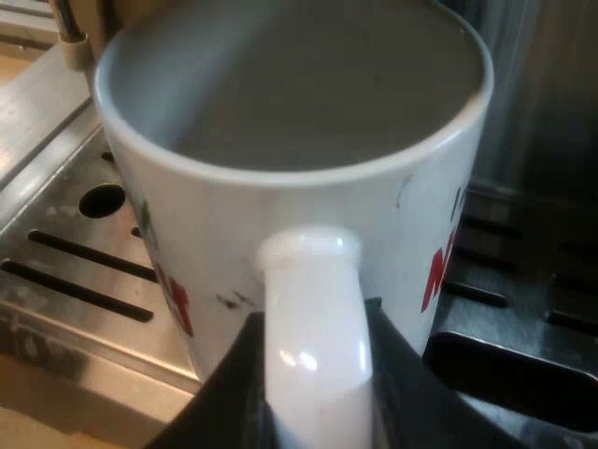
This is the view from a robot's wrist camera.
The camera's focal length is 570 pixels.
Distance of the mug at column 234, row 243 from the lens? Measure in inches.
The mug at column 234, row 243 sits about 4.2 in away.
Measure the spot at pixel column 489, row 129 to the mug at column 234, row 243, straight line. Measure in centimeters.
Around 13.1 cm, point to point.
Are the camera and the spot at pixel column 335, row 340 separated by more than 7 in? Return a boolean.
false
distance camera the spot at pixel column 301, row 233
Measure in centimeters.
That's 10.3 cm.
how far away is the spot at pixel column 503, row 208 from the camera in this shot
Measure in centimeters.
I'd say 21.9 cm.
